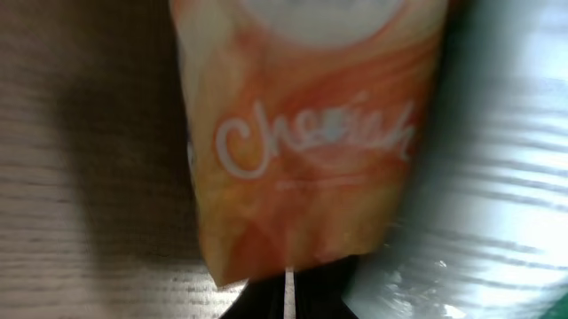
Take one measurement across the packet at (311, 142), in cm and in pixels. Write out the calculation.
True size: about 4.6 cm
Edges: (189, 142), (414, 142)
Size in the image = 414 - 189 = 225 px
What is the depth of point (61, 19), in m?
0.06
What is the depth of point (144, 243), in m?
0.08
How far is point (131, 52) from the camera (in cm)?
6.9
